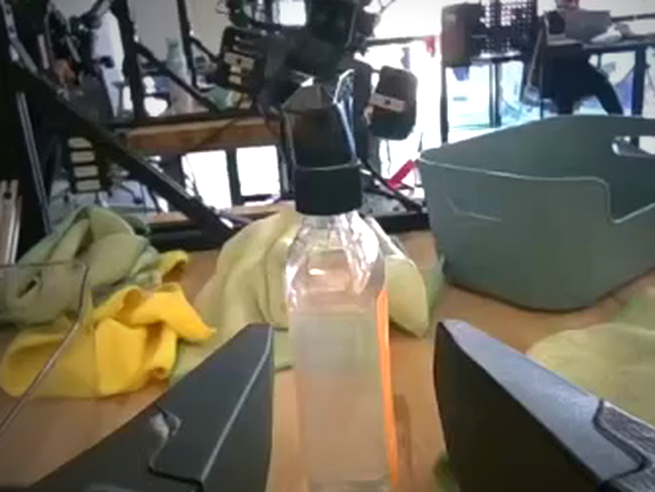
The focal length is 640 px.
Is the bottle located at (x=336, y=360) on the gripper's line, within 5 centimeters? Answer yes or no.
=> No
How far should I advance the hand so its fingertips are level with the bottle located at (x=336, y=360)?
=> 15.5 centimeters
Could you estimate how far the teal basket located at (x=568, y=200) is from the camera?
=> 49.0 centimeters
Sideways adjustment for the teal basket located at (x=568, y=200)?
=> Right: 18.9 centimeters
